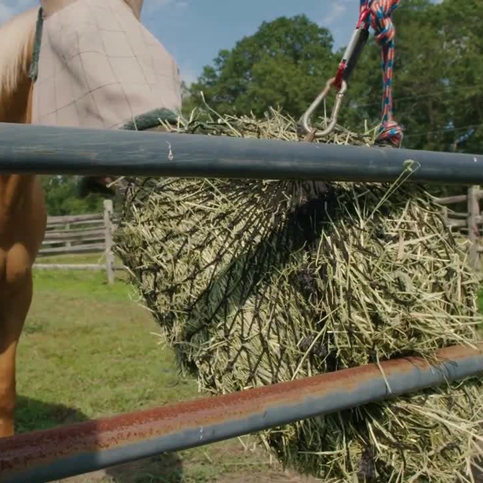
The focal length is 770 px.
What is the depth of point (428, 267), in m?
0.78
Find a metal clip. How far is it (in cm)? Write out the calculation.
Location: (316, 106)
Edges: (310, 131), (343, 79)
Apparent span = √((343 - 310)² + (131 - 79)²) = 62 px
Real span ≈ 6.5 cm
Depth = focal length · real span / apparent span = 770 · 6.5 / 62 = 80.7 cm
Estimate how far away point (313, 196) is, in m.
0.79
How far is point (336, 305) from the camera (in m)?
0.77
